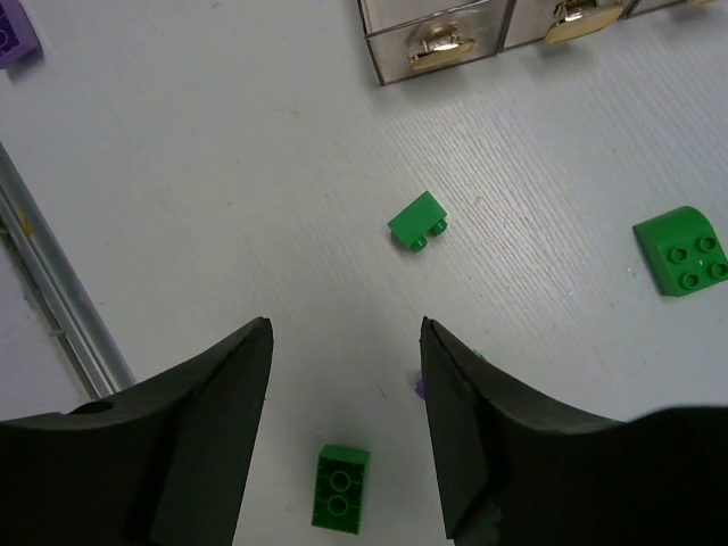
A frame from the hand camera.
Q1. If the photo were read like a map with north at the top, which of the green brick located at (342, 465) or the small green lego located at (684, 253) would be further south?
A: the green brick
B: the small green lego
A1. A

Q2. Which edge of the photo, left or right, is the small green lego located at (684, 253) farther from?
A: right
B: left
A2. B

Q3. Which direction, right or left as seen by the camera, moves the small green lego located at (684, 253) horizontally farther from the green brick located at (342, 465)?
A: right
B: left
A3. A

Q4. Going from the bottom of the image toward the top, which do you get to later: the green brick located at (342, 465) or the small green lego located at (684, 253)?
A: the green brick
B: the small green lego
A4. B

